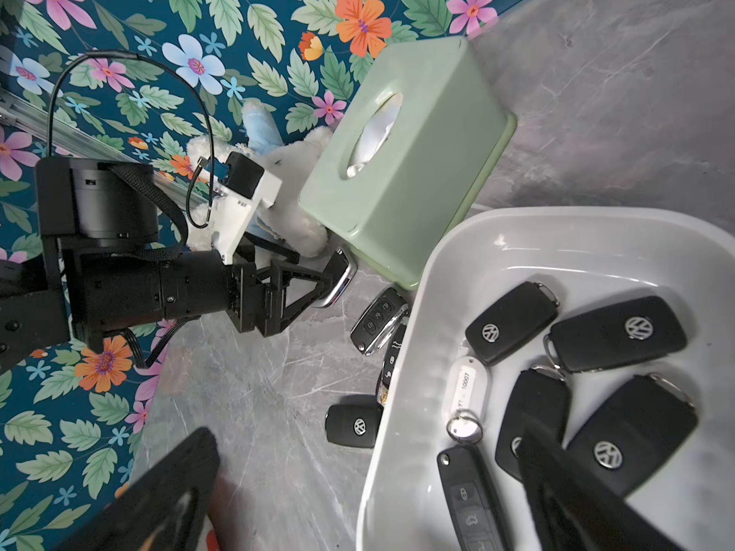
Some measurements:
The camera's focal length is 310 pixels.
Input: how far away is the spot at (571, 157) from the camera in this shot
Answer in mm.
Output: 257
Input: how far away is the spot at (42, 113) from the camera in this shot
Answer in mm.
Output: 531
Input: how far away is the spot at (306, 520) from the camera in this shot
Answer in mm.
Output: 299
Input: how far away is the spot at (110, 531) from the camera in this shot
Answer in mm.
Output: 57
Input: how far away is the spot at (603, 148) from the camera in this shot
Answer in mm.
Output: 244
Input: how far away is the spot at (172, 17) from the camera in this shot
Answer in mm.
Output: 387
